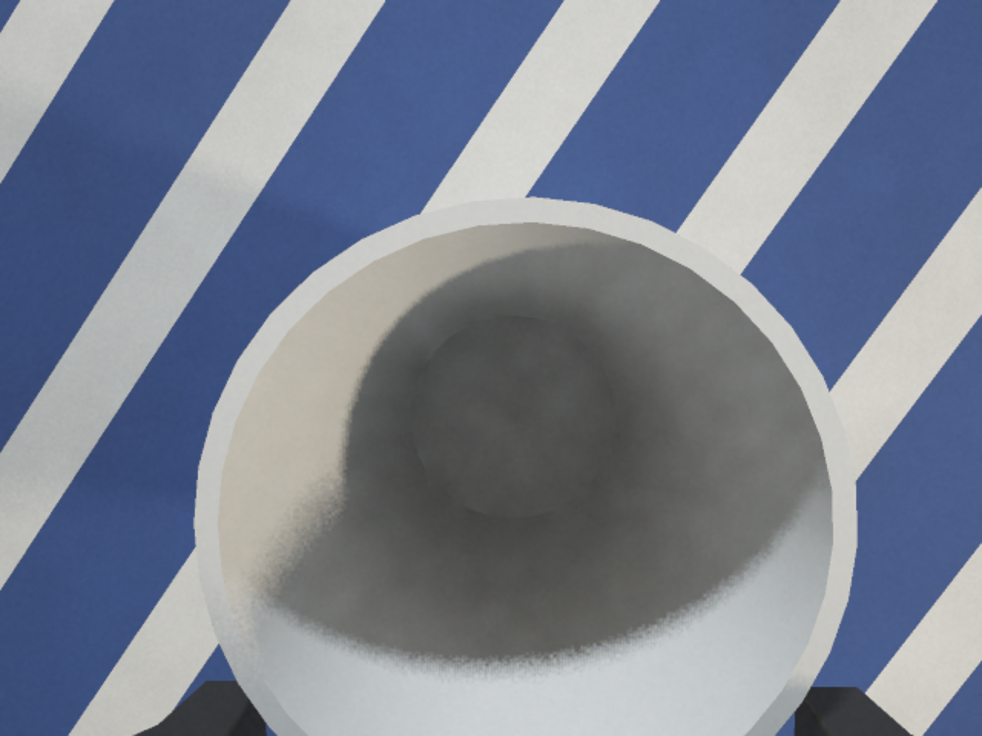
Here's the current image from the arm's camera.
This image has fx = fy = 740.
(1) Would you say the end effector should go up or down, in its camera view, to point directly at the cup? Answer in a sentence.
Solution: Shift up, then it points at the cup.
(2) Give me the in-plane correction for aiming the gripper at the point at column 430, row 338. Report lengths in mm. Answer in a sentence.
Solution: You'd go 22 mm left and 54 mm up.
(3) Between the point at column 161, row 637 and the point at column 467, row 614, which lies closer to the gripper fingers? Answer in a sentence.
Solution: The closer one is the point at column 467, row 614.
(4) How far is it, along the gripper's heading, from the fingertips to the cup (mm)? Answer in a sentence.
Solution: It's 84 mm.
